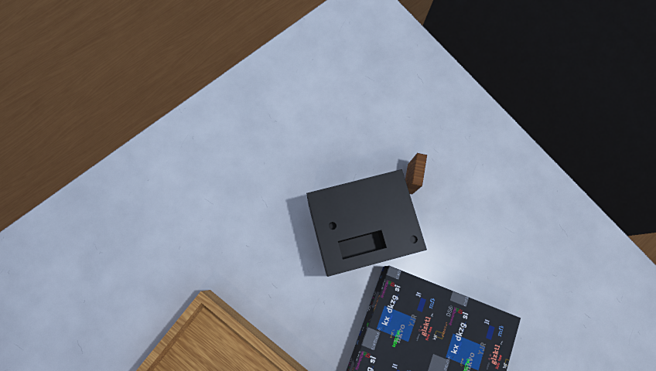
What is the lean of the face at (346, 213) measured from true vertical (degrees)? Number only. 90
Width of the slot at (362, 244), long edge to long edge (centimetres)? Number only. 2
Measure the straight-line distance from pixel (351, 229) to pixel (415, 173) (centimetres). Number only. 11
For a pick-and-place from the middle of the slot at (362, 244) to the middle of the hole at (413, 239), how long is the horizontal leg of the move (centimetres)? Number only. 6
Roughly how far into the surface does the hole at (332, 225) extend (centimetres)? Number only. 1
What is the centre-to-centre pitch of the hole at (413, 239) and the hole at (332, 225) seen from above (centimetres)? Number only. 9
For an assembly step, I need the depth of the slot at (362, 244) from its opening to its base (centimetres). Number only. 3
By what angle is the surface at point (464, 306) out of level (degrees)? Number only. 0
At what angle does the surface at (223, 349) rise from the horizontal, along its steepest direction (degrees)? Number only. 0
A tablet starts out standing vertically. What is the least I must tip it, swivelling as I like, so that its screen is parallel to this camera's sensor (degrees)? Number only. 77
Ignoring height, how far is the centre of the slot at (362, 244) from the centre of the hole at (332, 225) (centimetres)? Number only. 4
